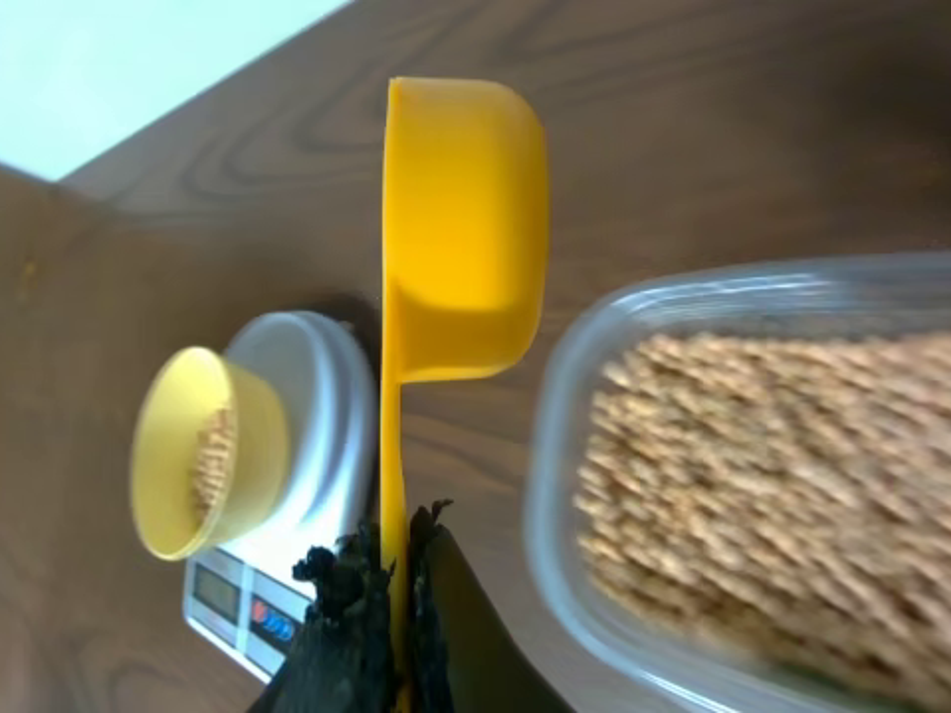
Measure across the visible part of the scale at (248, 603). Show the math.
Real span ≈ 21.8 cm
Edge pixels: (253, 672), (316, 313)
Span in the image = √((316 − 253)² + (672 − 313)²) = 364 px
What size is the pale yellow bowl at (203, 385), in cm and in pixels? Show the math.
Real span ≈ 11.0 cm
Edge pixels: (210, 351), (210, 545)
Span in the image = 545 − 351 = 194 px
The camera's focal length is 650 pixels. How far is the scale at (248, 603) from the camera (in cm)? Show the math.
Depth = focal length × real span / span in the image = 650 × 21.8 / 364 = 38.9 cm
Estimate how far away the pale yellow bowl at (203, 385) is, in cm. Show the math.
Depth = focal length × real span / span in the image = 650 × 11.0 / 194 = 36.9 cm
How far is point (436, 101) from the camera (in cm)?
12.0
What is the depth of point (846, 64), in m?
0.24
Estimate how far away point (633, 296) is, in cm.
19.9
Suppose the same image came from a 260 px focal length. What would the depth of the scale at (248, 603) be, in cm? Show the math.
Depth = focal length × real span / span in the image = 260 × 21.8 / 364 = 15.6 cm
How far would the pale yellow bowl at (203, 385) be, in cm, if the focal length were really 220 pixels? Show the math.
Depth = focal length × real span / span in the image = 220 × 11.0 / 194 = 12.5 cm
